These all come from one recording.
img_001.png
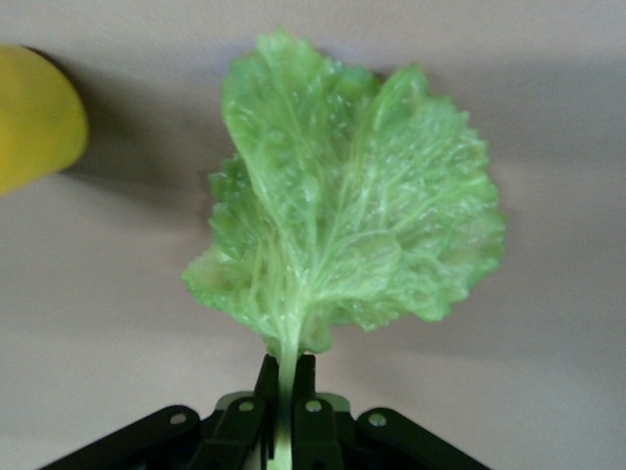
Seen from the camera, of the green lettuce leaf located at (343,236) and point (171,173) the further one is point (171,173).
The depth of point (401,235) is 14.4 centimetres.
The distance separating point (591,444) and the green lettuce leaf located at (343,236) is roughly 20.1 centimetres.
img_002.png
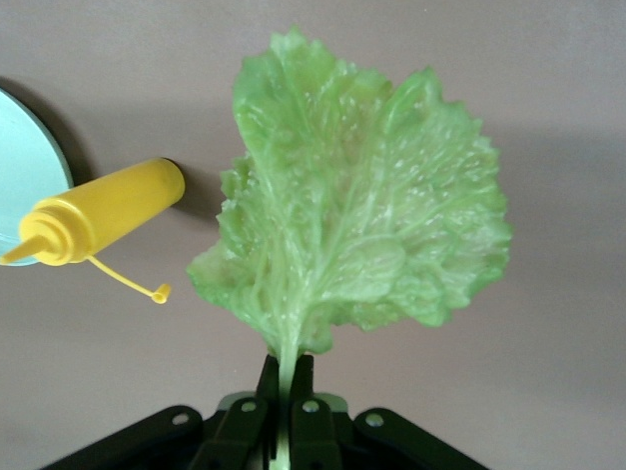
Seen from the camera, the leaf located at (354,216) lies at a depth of 13.0 centimetres.
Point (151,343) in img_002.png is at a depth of 47.5 centimetres.
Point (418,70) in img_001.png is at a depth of 13.6 centimetres.
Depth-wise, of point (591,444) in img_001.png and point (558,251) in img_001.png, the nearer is point (558,251) in img_001.png.
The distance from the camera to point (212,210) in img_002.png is 38.8 centimetres.
